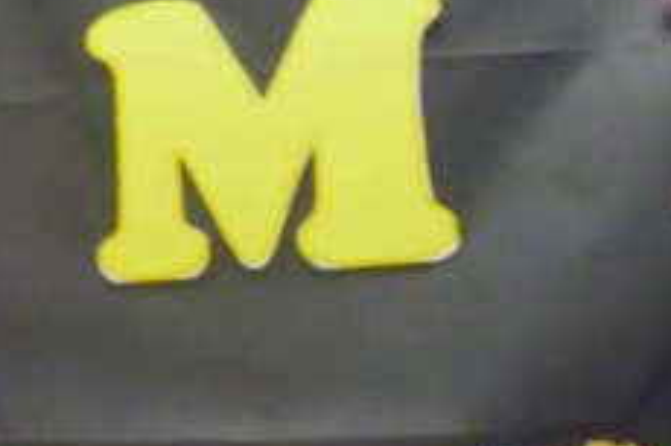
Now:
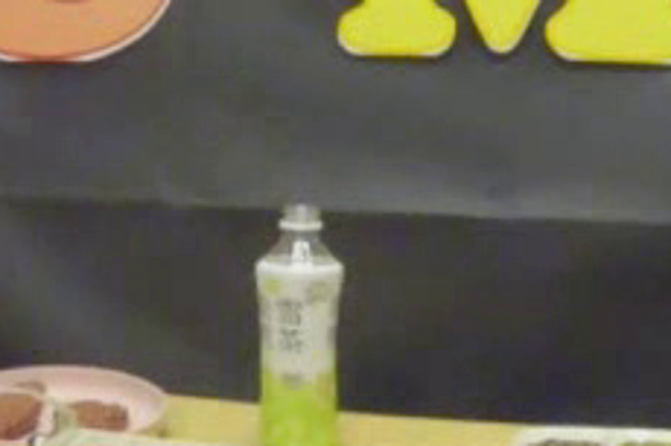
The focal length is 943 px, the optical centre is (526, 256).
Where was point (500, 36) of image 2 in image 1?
[252, 251]
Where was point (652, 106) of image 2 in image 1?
[418, 307]
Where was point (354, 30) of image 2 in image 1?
[113, 258]
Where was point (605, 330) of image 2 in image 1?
out of view
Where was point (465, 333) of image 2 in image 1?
out of view
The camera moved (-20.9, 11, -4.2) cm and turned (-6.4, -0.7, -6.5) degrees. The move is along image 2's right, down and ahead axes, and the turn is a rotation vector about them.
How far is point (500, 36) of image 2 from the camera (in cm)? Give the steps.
In image 1: (252, 251)
Lens distortion: too large to triangulate
Depth by eye ≈ 86.7 cm
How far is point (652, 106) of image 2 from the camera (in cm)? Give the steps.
In image 1: (418, 307)
Lens distortion: too large to triangulate
Depth by eye ≈ 87.6 cm
